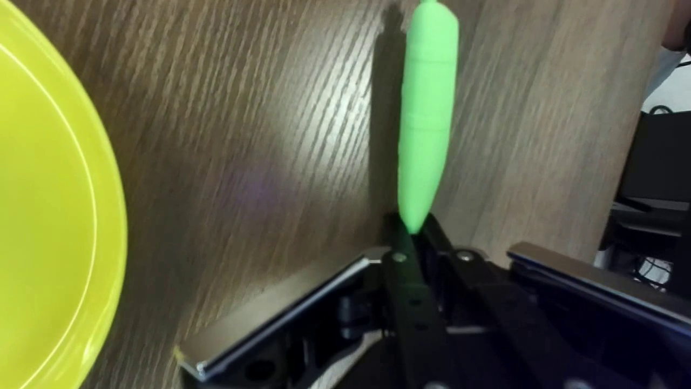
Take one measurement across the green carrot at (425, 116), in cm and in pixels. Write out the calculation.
Real size ≈ 1.9 cm
Endpoints: (401, 115), (451, 119)
Size in pixels = sqrt((451 - 401)^2 + (119 - 115)^2) = 50 px
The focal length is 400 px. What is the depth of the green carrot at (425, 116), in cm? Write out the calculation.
Depth = focal length * real size / size in pixels = 400 * 1.9 / 50 = 15.2 cm
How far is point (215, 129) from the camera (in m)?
0.151
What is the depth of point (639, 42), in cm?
20.9
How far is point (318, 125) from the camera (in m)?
0.163
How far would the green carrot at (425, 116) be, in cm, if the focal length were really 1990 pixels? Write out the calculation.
Depth = focal length * real size / size in pixels = 1990 * 1.9 / 50 = 75.6 cm
